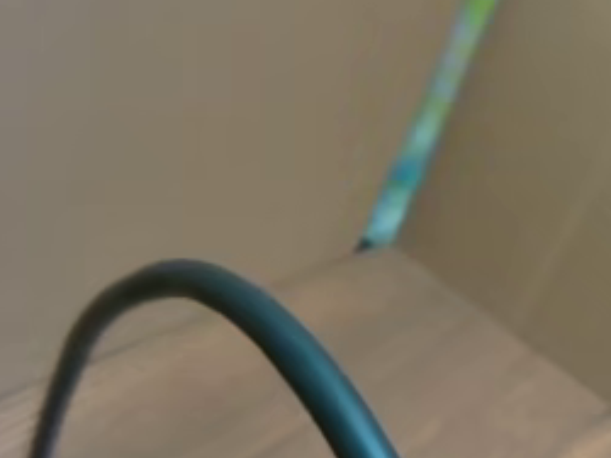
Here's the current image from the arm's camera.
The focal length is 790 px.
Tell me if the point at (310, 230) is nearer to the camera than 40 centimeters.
No.

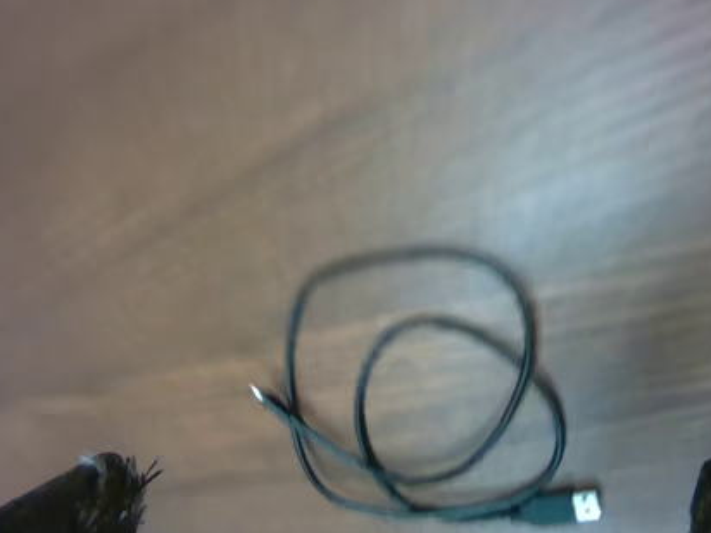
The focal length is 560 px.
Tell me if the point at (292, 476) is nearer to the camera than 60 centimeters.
Yes.

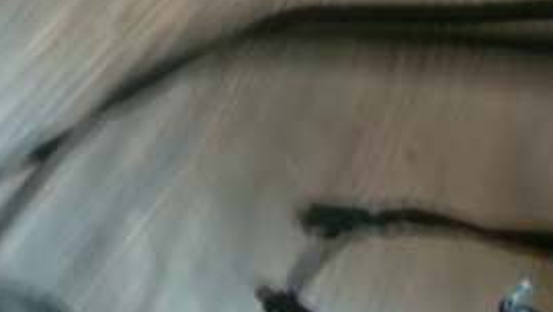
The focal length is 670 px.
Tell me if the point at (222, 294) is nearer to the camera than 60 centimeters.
Yes.

